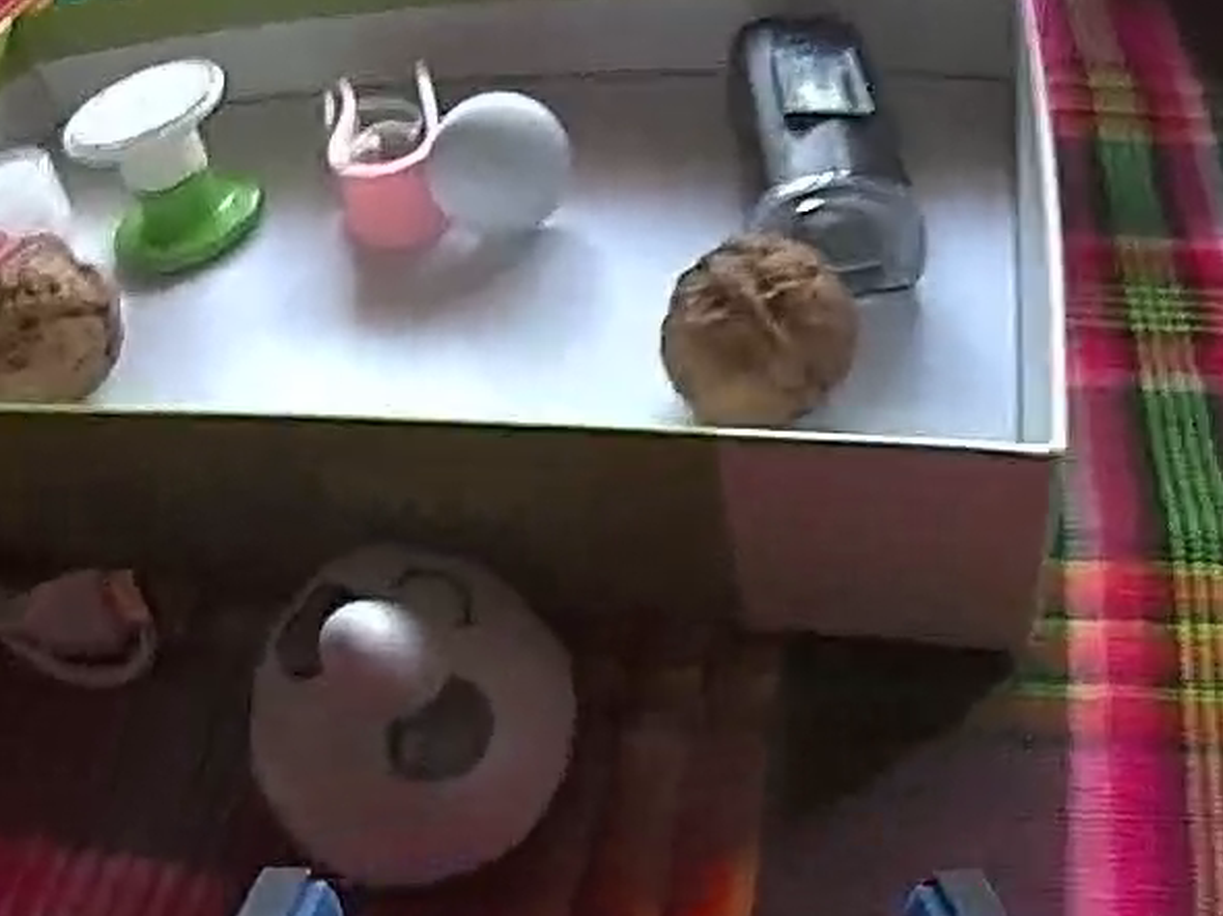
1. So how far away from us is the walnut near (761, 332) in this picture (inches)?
About 6.6 in
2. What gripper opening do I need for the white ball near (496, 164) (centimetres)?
About 2.6 cm
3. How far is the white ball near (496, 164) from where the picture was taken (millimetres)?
About 214 mm
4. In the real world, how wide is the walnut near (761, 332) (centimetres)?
About 2.7 cm
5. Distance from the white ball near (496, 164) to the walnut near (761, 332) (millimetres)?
About 72 mm
